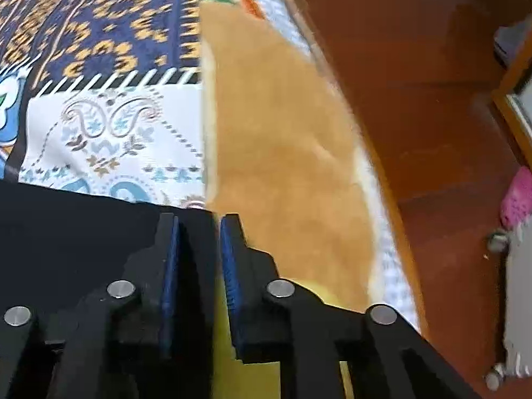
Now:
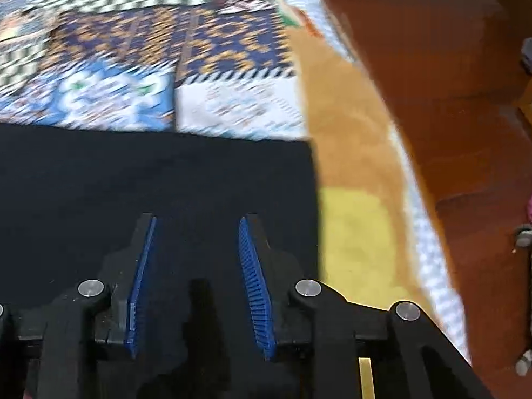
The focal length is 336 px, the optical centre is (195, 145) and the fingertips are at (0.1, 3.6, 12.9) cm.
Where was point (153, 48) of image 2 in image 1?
[20, 38]
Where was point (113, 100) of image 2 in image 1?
out of view
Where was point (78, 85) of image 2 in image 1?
out of view
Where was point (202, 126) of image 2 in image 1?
[48, 167]
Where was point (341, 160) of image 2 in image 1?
[267, 224]
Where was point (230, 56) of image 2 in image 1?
[110, 48]
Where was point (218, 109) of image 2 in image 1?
[73, 139]
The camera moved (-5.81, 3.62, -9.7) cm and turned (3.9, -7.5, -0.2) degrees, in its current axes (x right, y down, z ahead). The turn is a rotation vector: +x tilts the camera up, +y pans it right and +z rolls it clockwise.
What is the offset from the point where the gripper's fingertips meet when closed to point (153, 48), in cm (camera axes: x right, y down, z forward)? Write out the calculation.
In image 1: (20, 38)
Lens distortion: too large to triangulate
Estimated depth ~ 34.1 cm
Right of the camera ~ -4.4 cm
Down from the camera ~ -10.2 cm
From the fingertips = (right, down, depth) - fingertips = (-4.4, -10.2, 34.1) - (0.1, 3.6, 12.9) = (-4.5, -13.8, 21.2) cm
Between the fingers? no
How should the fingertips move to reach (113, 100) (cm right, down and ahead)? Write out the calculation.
In image 1: out of view, so can't triangulate
Estimated depth ~ 28.7 cm
Right of the camera ~ -7.2 cm
Down from the camera ~ -4.0 cm
From the fingertips = (right, down, depth) - fingertips = (-7.2, -4.0, 28.7) - (0.1, 3.6, 12.9) = (-7.3, -7.6, 15.8) cm
Between the fingers? no
